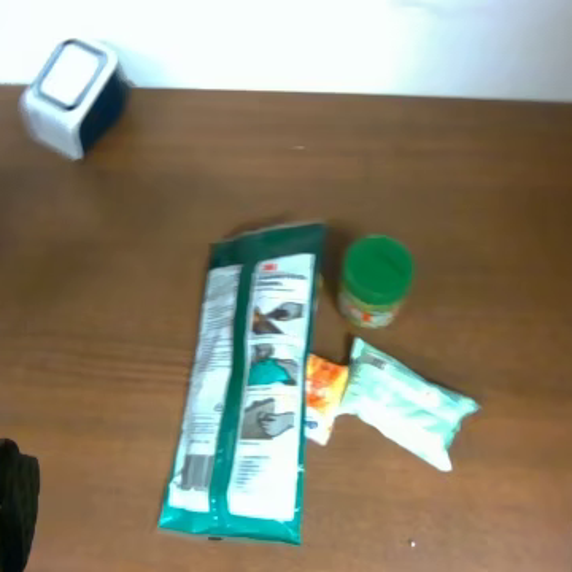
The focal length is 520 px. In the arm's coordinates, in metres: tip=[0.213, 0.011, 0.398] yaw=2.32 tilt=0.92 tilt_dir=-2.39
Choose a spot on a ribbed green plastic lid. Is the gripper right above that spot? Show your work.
Ribbed green plastic lid: at (377, 270)
Going straight down, the gripper lands at: (283, 541)
Gap right in the picture ≈ 0.088 m
Gap up in the picture ≈ 0.228 m
Picture right, in the arm's axes = (cos(yaw), sin(yaw)) = (cos(2.32), sin(2.32)) = (-0.681, 0.732)
Picture up, in the arm's axes = (-sin(yaw), cos(yaw)) = (-0.732, -0.681)
Move = gap right * picture right + gap up * picture up = 0.088 * (-0.681, 0.732) + 0.228 * (-0.732, -0.681) = (-0.227, -0.091) m
Target = tip + move = (0.213, 0.011) + (-0.227, -0.091) = (-0.014, -0.080) m
Distance to move = sqrt((-0.227)^2 + (-0.091)^2) = 0.245 m
Lined up (within 0.02 m)? 0.245 >= 0.02, so no
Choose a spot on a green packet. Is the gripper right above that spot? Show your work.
Green packet: at (232, 494)
Going straight down, the gripper lands at: (283, 541)
Gap right in the picture ≈ -0.042 m
Gap up in the picture ≈ 0.035 m
Picture right, in the arm's axes = (cos(yaw), sin(yaw)) = (cos(2.32), sin(2.32)) = (-0.681, 0.732)
Picture up, in the arm's axes = (-sin(yaw), cos(yaw)) = (-0.732, -0.681)
Move = gap right * picture right + gap up * picture up = -0.042 * (-0.681, 0.732) + 0.035 * (-0.732, -0.681) = (0.003, -0.055) m
Target = tip + move = (0.213, 0.011) + (0.003, -0.055) = (0.216, -0.044) m
Distance to move = sqrt(0.003^2 + (-0.055)^2) = 0.055 m
Lined up (within 0.02 m)? 0.055 >= 0.02, so no
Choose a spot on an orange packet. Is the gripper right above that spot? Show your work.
Orange packet: at (324, 374)
Going straight down, the gripper lands at: (283, 541)
Gap right in the picture ≈ 0.039 m
Gap up in the picture ≈ 0.146 m
Picture right, in the arm's axes = (cos(yaw), sin(yaw)) = (cos(2.32), sin(2.32)) = (-0.681, 0.732)
Picture up, in the arm's axes = (-sin(yaw), cos(yaw)) = (-0.732, -0.681)
Move = gap right * picture right + gap up * picture up = 0.039 * (-0.681, 0.732) + 0.146 * (-0.732, -0.681) = (-0.133, -0.071) m
Target = tip + move = (0.213, 0.011) + (-0.133, -0.071) = (0.080, -0.060) m
Distance to move = sqrt((-0.133)^2 + (-0.071)^2) = 0.151 m
Lined up (within 0.02 m)? 0.151 >= 0.02, so no
